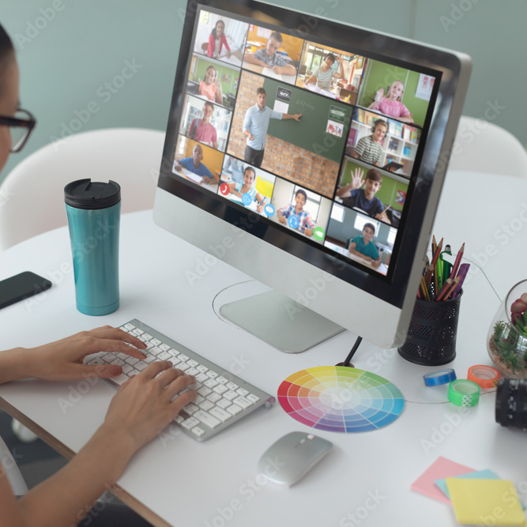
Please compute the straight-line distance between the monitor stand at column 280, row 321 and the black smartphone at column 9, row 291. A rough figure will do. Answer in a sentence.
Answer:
The 3D distance between the monitor stand at column 280, row 321 and the black smartphone at column 9, row 291 comes to 0.4m.
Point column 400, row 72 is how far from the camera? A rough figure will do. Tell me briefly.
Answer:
Point column 400, row 72 sits 1.3m from the camera.
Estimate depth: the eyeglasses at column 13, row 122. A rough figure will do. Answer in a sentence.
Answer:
The eyeglasses at column 13, row 122 have a depth from the camera of 1.2m.
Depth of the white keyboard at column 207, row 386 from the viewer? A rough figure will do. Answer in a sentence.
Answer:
Seen from the camera, the white keyboard at column 207, row 386 lies at a depth of 1.4m.
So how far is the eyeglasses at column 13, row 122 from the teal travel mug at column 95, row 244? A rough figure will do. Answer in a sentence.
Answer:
Between the eyeglasses at column 13, row 122 and the teal travel mug at column 95, row 244, the distance is 0.4m.
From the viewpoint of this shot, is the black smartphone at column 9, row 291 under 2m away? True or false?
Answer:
True.
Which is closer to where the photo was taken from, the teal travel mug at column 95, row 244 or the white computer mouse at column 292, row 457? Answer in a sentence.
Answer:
Of the teal travel mug at column 95, row 244 and the white computer mouse at column 292, row 457, the lower depth value goes to the white computer mouse.
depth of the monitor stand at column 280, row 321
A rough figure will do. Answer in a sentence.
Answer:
The z-distance from the camera to the monitor stand at column 280, row 321 is 1.6m.
